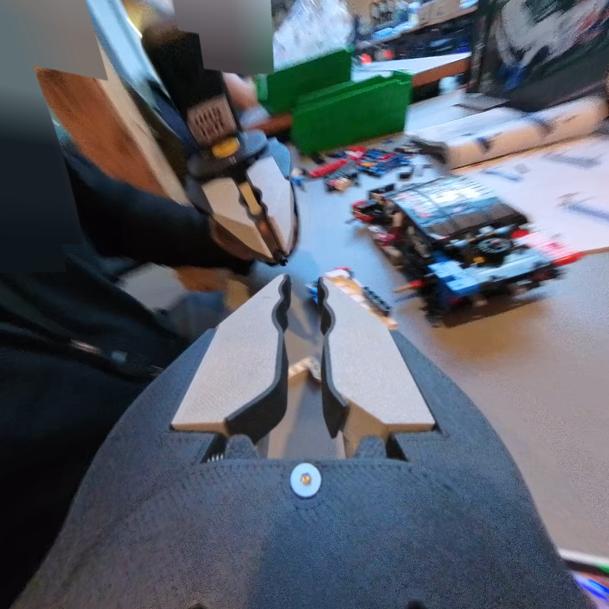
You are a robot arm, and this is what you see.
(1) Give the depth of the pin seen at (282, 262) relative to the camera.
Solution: Around 16.5 cm.
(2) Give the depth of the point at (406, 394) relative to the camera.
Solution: Around 7.2 cm.
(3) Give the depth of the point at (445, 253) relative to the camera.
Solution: Around 21.1 cm.
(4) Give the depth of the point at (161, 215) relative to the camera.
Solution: Around 34.5 cm.
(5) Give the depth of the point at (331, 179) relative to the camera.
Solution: Around 51.0 cm.
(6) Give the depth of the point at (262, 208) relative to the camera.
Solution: Around 17.6 cm.
